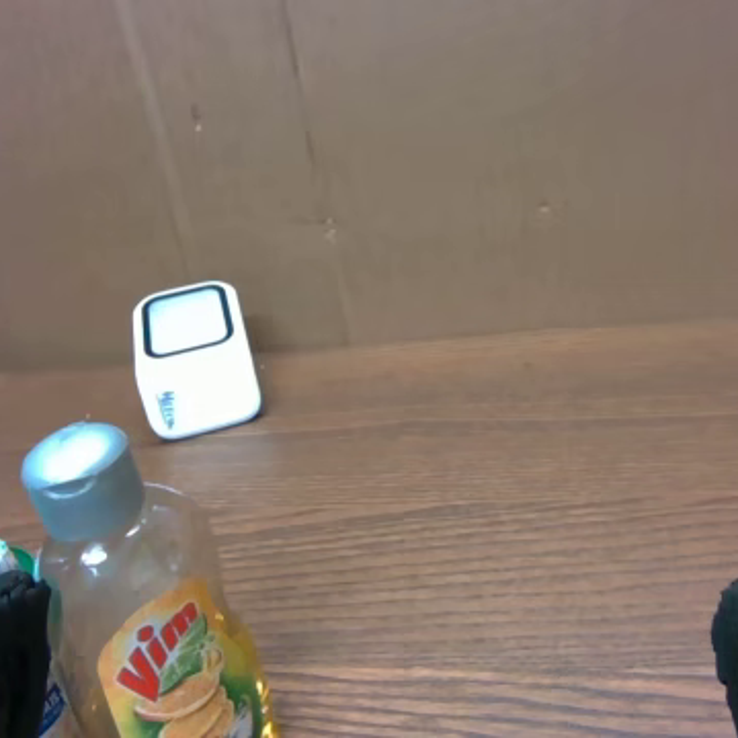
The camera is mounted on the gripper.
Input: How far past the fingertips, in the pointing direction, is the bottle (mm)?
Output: 83mm.
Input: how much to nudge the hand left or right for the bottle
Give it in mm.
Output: Left by 79mm.
